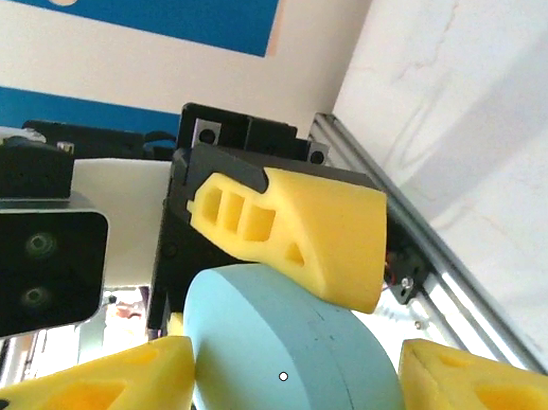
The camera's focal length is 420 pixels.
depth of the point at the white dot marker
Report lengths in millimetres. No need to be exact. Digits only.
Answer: 74
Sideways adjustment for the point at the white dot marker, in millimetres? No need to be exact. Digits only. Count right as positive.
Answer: -3
